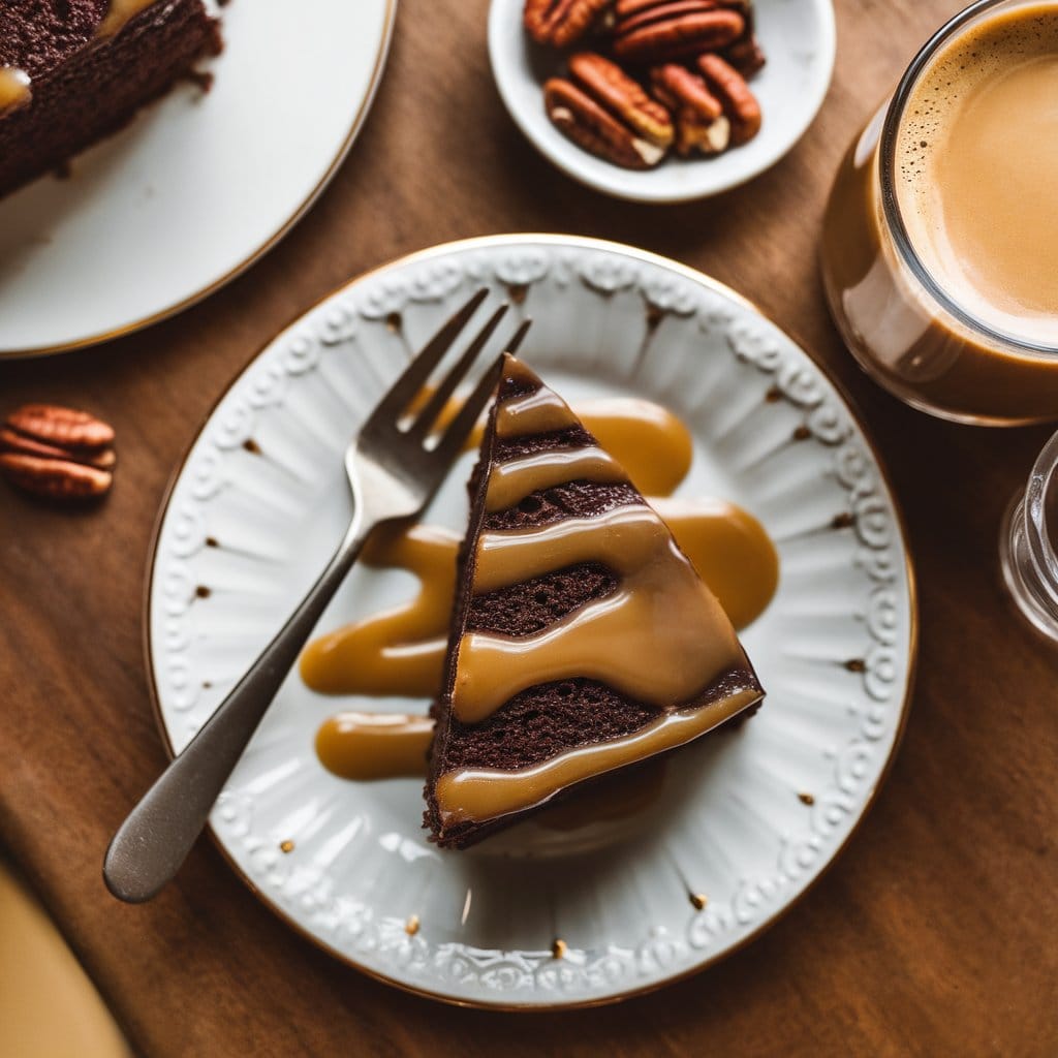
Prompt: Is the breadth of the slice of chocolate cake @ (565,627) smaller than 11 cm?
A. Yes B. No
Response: A

